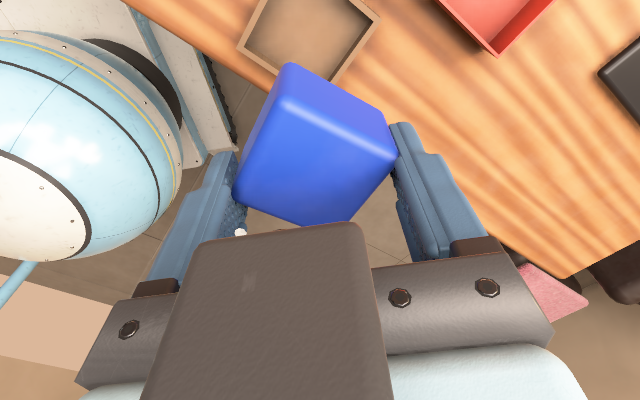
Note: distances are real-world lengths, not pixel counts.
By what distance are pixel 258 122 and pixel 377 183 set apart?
0.058 meters

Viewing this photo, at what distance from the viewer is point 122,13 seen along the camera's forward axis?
33.89 inches

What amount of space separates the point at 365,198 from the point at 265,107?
5.8 centimetres

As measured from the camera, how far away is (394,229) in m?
1.709

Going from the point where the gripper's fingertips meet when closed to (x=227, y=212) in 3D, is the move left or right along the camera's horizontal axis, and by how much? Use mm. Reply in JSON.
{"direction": "left", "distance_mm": 35}

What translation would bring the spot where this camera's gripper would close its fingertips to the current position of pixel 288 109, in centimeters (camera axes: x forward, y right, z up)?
(-4.5, -0.8, 1.3)

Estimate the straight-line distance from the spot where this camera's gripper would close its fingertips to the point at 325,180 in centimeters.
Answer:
2.8

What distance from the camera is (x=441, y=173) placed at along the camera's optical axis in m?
0.111

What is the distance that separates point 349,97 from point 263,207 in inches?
2.46

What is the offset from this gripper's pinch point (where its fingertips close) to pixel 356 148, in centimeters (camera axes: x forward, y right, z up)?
(-3.5, 1.7, 0.1)

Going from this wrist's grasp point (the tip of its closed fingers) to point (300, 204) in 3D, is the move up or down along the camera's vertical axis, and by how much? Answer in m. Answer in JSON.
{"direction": "down", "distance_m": 0.021}

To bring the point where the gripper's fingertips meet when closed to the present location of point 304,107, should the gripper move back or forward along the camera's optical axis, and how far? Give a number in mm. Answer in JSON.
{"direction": "back", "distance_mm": 44}

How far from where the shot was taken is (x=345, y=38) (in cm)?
34.7

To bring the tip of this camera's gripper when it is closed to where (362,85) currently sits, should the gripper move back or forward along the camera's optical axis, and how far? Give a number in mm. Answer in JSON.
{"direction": "forward", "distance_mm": 226}

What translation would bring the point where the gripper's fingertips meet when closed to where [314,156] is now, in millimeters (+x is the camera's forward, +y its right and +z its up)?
(-33, 1, -2)

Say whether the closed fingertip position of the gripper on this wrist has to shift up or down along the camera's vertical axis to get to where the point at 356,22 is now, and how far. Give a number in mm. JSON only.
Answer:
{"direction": "up", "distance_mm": 168}

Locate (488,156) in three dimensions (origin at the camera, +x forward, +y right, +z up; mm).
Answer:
(452, 237, 61)

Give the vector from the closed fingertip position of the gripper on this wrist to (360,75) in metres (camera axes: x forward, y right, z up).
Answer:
(0.218, 0.050, 0.127)

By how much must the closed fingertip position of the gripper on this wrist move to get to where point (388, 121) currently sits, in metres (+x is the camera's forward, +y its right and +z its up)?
(0.257, 0.091, 0.082)

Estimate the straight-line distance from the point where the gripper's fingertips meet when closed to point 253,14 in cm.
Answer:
23.6
